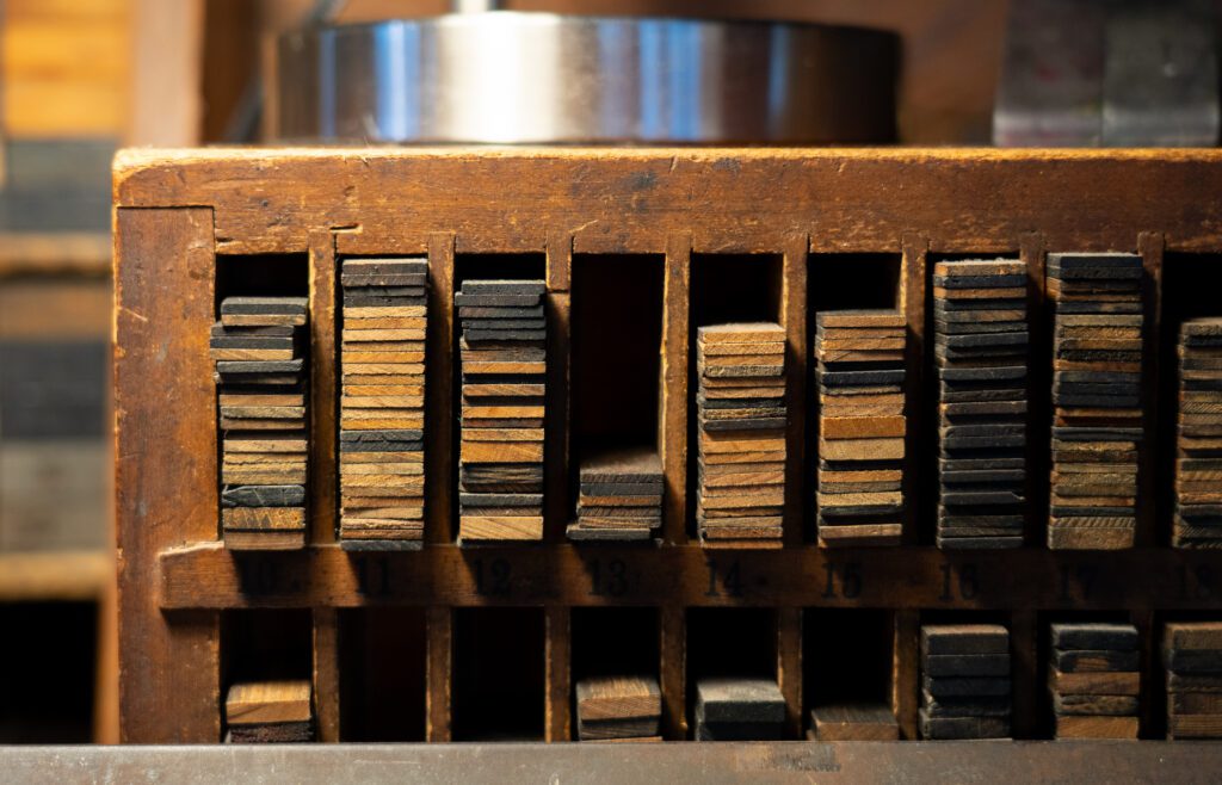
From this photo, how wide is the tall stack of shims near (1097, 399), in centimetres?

1.7cm.

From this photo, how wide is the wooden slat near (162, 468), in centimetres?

1.9cm.

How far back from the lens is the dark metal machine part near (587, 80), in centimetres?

42.8cm.

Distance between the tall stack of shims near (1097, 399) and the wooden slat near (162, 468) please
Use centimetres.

18.1cm.

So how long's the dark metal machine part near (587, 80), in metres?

0.130m.

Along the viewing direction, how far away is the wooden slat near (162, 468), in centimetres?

40.5cm.

